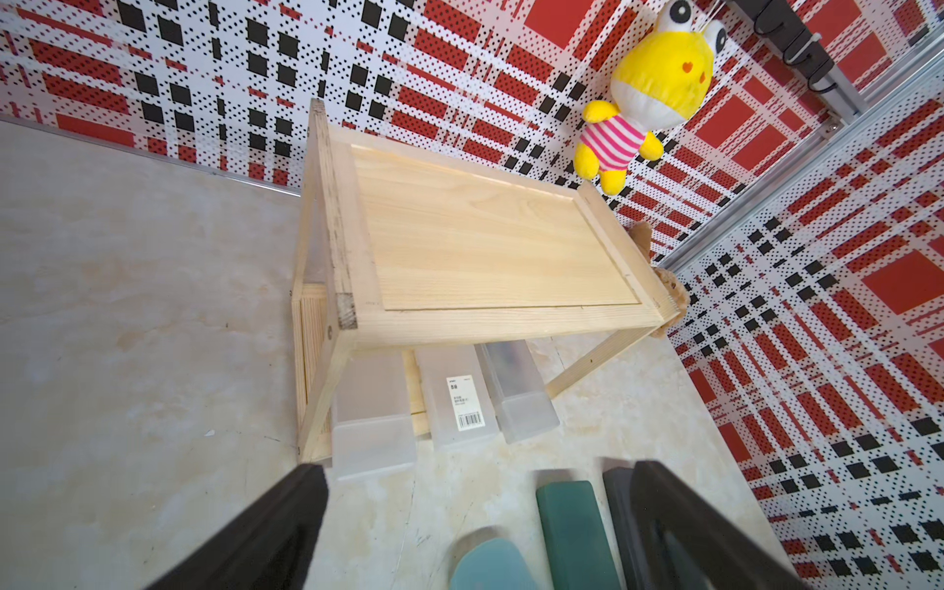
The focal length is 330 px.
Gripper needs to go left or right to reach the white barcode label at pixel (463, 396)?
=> Left.
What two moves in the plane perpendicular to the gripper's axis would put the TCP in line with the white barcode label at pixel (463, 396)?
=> You'd move 0.014m left and 0.176m down.
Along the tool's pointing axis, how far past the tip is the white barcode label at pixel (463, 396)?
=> Estimated 0.218m.
